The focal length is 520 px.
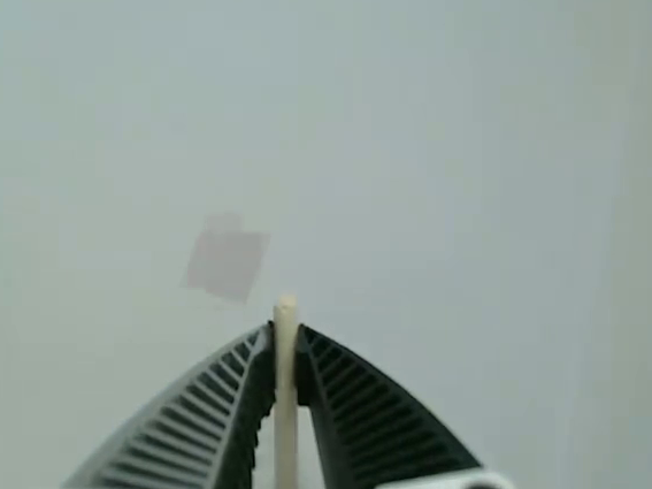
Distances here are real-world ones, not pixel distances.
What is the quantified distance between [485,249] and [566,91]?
0.594ft

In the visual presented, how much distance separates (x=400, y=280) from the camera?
49.2 cm

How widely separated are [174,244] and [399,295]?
0.216 meters

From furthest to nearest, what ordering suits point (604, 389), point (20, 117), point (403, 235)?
point (604, 389), point (403, 235), point (20, 117)

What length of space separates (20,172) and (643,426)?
63.8 cm

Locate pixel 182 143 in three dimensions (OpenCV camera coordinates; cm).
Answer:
(-10.6, -7.5, 38.7)

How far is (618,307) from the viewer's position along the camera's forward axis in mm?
578

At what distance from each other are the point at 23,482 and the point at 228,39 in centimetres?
34.7

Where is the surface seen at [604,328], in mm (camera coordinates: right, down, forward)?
(318, 96, 592)

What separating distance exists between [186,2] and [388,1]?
0.173 metres

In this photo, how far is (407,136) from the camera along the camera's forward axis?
472mm

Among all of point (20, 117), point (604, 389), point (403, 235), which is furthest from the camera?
point (604, 389)

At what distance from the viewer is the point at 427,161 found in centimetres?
48.4

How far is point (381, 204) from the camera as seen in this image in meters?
0.472

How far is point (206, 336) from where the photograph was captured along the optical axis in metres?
0.411

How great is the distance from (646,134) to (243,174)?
1.395ft

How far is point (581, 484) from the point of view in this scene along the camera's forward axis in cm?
61.1

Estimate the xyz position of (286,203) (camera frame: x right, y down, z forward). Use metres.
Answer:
(-0.033, -0.034, 0.433)

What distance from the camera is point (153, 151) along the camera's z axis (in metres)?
0.379

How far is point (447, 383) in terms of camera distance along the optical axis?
0.535 metres

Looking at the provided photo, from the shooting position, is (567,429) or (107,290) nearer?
(107,290)

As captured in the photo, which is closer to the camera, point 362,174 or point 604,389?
point 362,174
